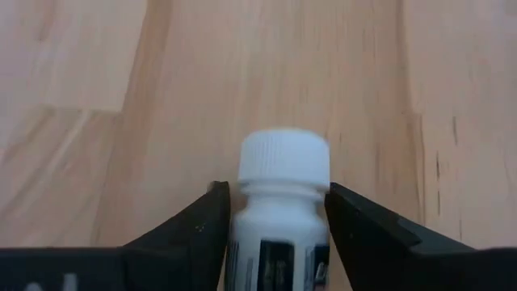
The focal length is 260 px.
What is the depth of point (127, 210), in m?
0.110
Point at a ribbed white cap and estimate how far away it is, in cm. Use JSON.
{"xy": [284, 153], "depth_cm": 8.4}
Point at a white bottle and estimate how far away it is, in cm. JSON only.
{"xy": [277, 258], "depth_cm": 7.3}
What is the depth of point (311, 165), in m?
0.085
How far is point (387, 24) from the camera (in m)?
0.140
